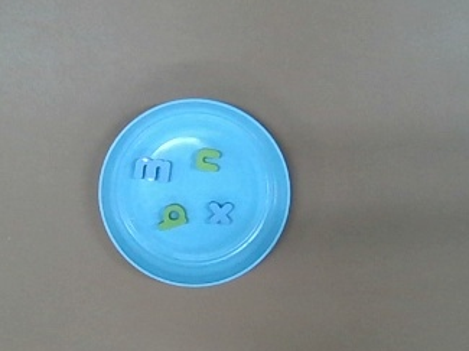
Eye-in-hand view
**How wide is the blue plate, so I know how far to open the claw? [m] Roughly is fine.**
roughly 0.20 m

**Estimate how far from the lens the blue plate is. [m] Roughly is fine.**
roughly 0.60 m

